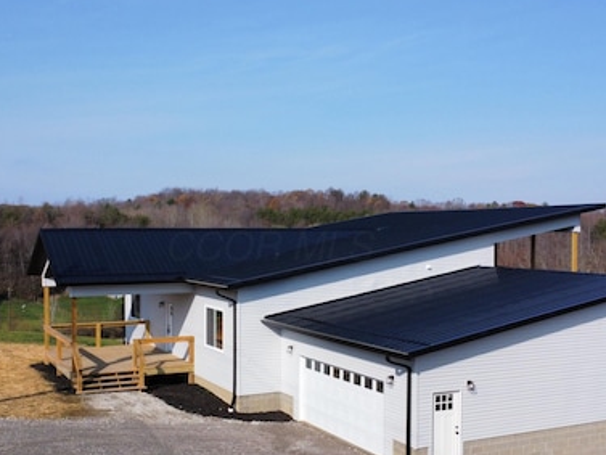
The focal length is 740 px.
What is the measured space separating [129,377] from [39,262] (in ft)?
15.9

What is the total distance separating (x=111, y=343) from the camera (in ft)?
96.3

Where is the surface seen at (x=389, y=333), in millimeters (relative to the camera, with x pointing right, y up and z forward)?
(1580, -1941, 13512)

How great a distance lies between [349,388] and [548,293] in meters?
4.47

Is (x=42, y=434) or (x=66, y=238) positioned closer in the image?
(x=42, y=434)

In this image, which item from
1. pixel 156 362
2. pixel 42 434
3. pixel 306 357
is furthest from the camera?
pixel 156 362

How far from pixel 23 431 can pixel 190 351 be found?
18.6 ft

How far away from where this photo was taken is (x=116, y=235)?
20.4 meters

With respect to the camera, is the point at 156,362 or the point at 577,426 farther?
the point at 156,362

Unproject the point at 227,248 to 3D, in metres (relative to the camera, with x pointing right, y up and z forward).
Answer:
(-2.14, -0.60, 20.83)

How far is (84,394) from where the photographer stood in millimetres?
17261

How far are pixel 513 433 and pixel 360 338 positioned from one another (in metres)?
3.20

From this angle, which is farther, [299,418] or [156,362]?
[156,362]

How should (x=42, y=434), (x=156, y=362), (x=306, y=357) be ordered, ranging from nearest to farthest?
1. (x=42, y=434)
2. (x=306, y=357)
3. (x=156, y=362)

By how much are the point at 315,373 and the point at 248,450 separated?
289cm

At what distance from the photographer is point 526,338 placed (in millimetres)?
13656

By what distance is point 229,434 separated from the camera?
14.2m

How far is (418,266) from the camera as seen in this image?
18.4m

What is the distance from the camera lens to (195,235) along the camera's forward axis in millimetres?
21402

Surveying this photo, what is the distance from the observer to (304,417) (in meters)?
15.8

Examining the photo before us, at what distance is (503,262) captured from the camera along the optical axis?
56336mm

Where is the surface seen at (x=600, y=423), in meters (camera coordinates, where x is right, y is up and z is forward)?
(5.76, -3.81, 14.49)

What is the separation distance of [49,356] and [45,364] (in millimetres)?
762
